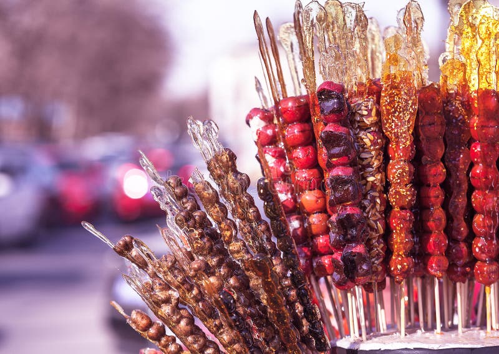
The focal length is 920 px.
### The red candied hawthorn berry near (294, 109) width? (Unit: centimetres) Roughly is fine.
3 centimeters.

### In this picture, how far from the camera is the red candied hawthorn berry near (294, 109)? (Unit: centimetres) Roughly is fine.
81 centimeters.

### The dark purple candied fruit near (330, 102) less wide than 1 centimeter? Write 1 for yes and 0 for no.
0

